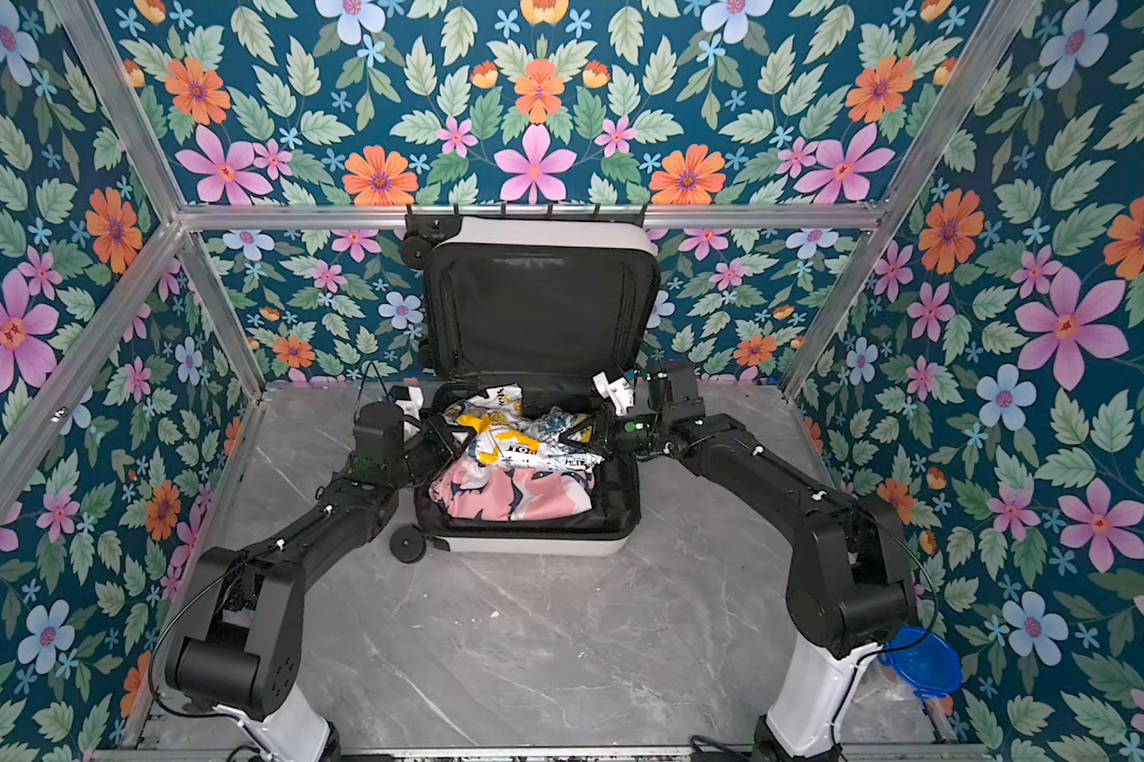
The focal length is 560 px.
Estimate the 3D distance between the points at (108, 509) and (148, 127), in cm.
57.5
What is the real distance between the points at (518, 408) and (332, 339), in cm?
41.8
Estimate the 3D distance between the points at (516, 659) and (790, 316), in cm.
85.1
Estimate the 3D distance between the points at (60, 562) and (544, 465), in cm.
66.2
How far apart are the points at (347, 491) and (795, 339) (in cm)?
98.2
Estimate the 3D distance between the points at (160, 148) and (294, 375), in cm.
49.2
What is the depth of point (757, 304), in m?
1.103
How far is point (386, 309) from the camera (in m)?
1.108
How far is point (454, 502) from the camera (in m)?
0.976
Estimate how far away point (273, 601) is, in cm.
46.8
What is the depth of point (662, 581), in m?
0.940
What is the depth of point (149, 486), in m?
0.916
